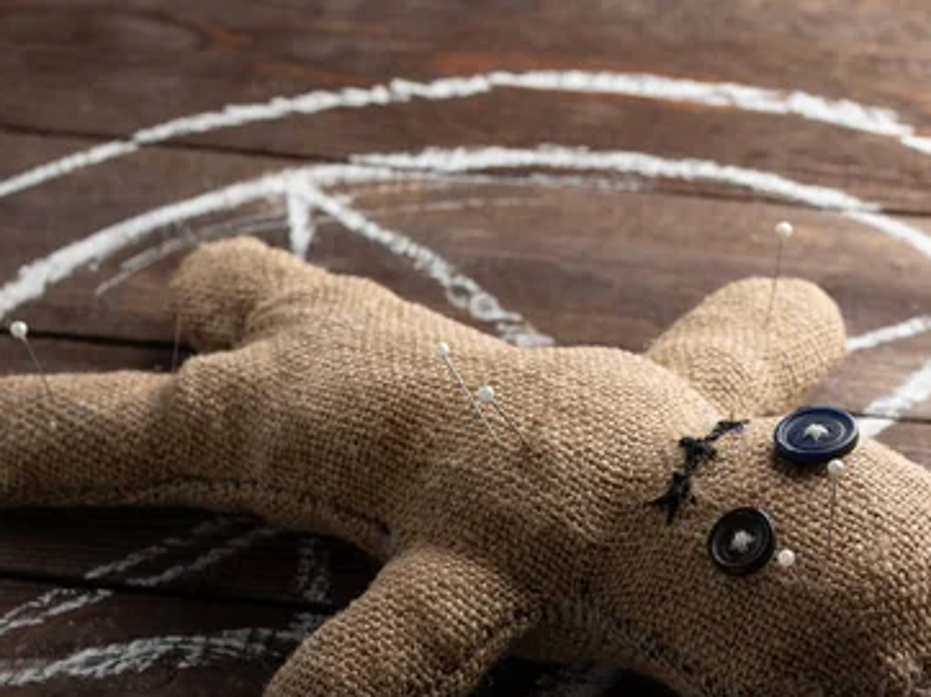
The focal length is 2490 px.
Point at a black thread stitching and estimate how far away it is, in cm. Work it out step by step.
Pixel: (690, 466)
Endpoints: (667, 523), (723, 420)
Span in pixels = √((723 - 667)² + (523 - 420)²) = 117 px
Actual span ≈ 2.3 cm
Distance from the camera = focal length × actual span / span in pixels = 2490 × 2.3 / 117 = 48.9 cm
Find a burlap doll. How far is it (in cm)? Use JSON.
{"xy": [523, 495], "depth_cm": 49.6}
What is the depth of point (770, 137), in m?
0.65
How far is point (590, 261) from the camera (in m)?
0.61
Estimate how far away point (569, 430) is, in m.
0.50
